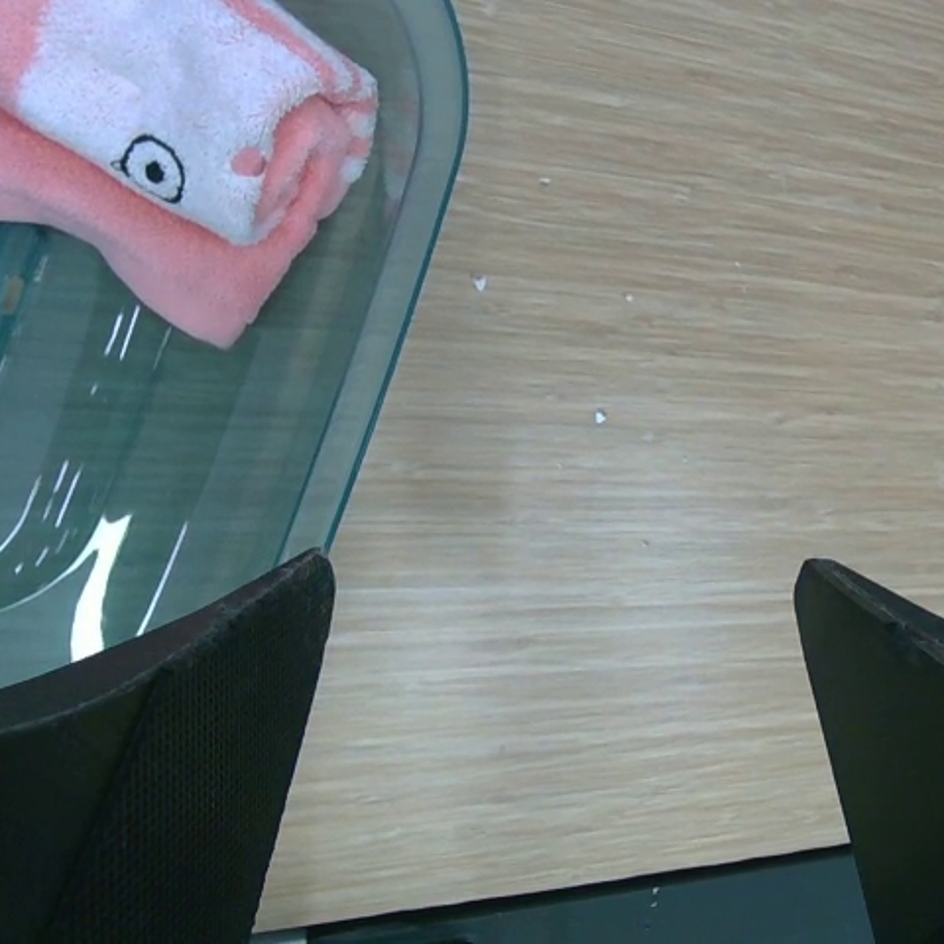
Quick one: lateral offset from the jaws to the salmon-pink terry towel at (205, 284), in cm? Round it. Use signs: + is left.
+13
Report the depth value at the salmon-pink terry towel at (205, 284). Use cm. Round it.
26
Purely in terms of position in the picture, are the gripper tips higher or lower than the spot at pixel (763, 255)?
lower
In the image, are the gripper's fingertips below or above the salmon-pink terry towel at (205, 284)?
below
